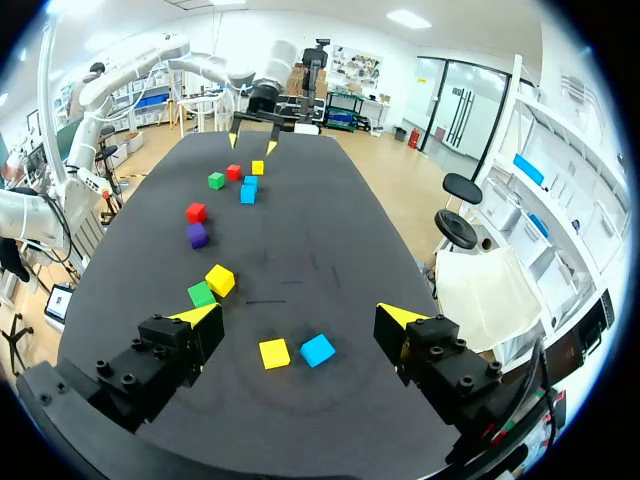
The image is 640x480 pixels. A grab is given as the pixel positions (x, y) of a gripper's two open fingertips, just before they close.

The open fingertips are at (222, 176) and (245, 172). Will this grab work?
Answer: Yes

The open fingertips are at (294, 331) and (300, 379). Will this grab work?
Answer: No

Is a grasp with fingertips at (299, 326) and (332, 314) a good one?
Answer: No

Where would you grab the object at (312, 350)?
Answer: [[298, 364], [331, 343]]

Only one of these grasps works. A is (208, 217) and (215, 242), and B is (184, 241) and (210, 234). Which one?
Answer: B

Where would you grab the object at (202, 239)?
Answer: [[185, 244], [211, 235]]

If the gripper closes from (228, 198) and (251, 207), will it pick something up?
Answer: No

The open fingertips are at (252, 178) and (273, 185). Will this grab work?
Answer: No

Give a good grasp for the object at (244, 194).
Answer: [[239, 191], [260, 192]]

